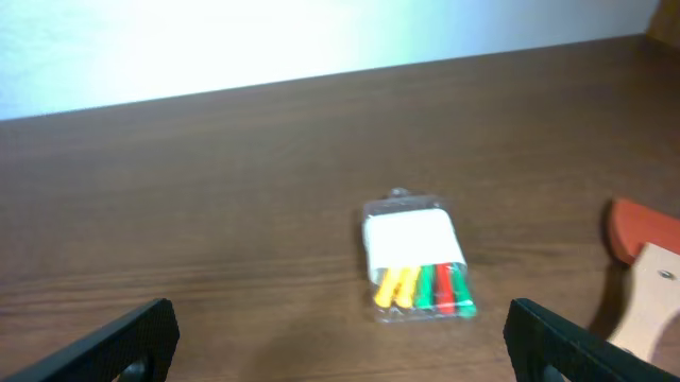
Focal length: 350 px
> Would the wooden handle located at [652, 309] remain out ahead of the end effector after it moves 7.1 centimeters forward?
yep
> In which direction and by how much should the end effector translate sideways to align with the wooden handle located at [652, 309]? Measure in centimeters. A rough figure will do.
20 centimeters right
